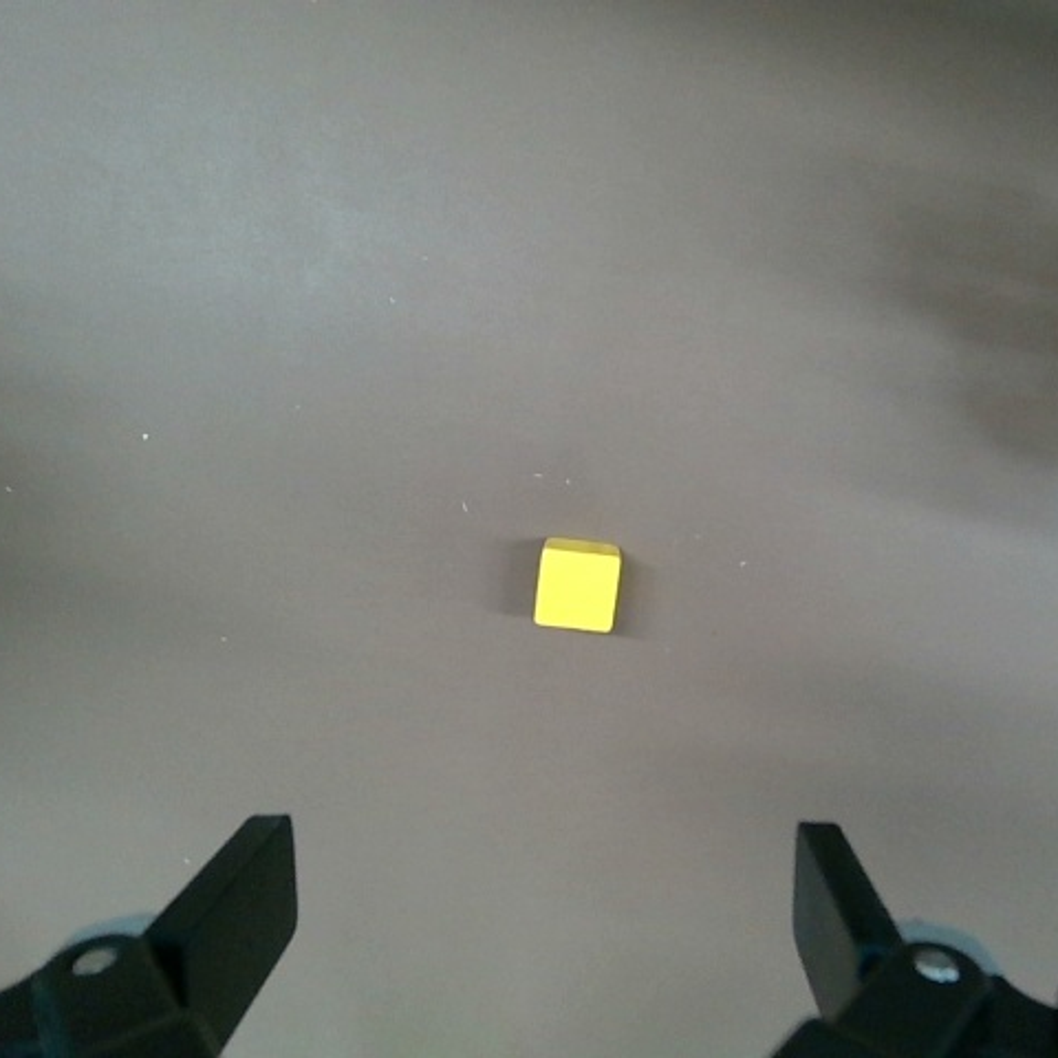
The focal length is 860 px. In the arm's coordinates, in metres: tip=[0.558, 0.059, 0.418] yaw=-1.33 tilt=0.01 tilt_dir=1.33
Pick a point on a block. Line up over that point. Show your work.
Block: at (578, 583)
Spot straight below the gripper: (590, 562)
Offset right in the image ≈ -0.008 m
Offset up in the image ≈ -0.012 m
Image right, in the arm's axes = (cos(yaw), sin(yaw)) = (cos(-1.33), sin(-1.33)) = (0.238, -0.971)
Image up, in the arm's axes = (-sin(yaw), cos(yaw)) = (0.971, 0.238)
Move = offset right * image right + offset up * image up = -0.008 * (0.238, -0.971) + (-0.012) * (0.971, 0.238) = (-0.014, 0.005) m
Target = tip + move = (0.558, 0.059) + (-0.014, 0.005) = (0.544, 0.064) m
Distance to move = sqrt((-0.014)^2 + 0.005^2) = 0.015 m
Lined up already (within 0.02 m)? 0.015 < 0.02, so yes
